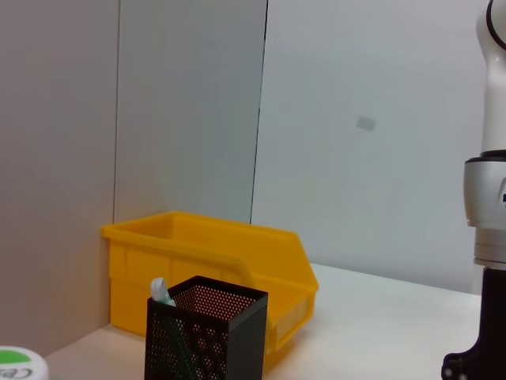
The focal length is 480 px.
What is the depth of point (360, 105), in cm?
83.8
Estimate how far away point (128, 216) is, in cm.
58.5
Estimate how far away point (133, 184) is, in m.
0.586
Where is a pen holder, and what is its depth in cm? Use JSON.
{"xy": [209, 336], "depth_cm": 34.7}
